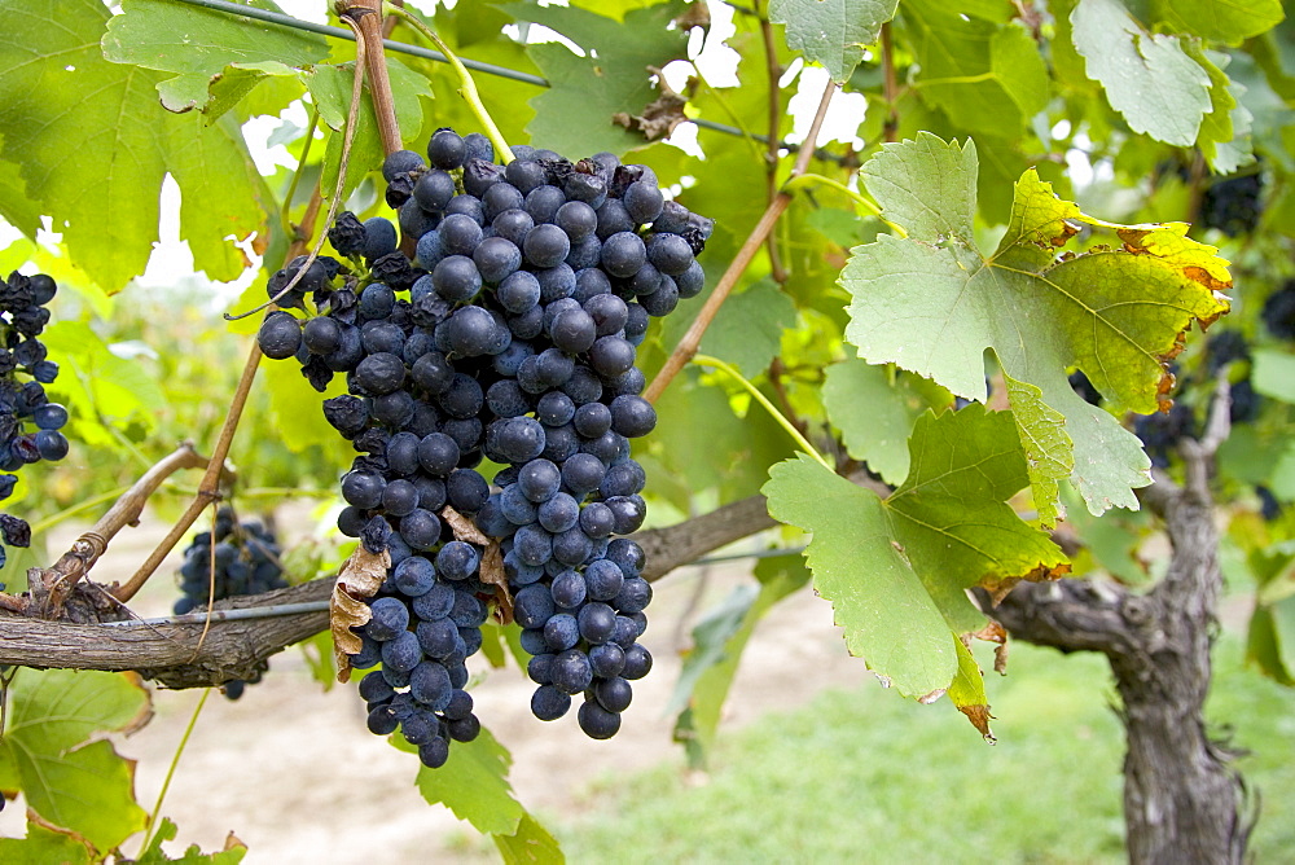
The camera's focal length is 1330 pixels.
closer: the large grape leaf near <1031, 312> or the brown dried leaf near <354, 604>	the brown dried leaf
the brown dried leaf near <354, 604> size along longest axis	43 millimetres
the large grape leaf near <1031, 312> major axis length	140 millimetres
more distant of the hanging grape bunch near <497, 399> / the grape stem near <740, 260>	the grape stem
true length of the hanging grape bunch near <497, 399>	199 millimetres
